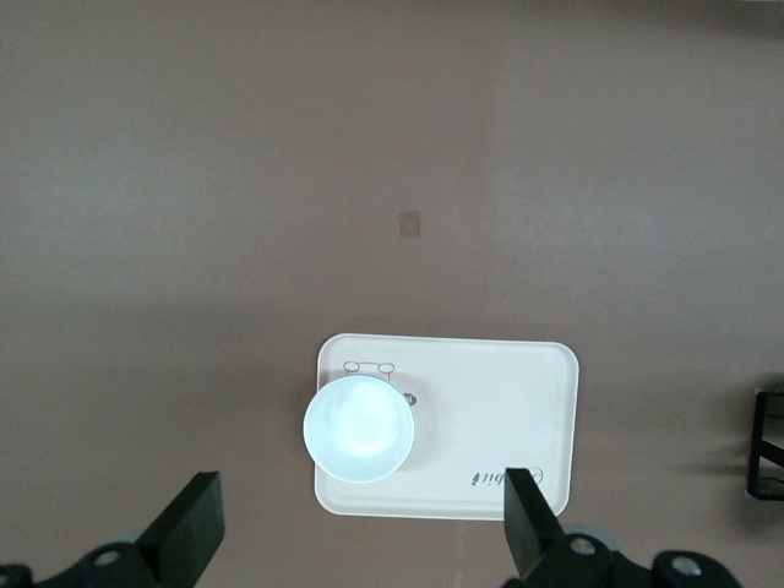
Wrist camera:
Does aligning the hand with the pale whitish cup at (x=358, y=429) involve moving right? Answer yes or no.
no

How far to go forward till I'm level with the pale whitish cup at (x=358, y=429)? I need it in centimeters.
37.7

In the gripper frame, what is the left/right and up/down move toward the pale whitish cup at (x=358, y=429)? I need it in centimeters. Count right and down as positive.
(-3.4, 12.2)

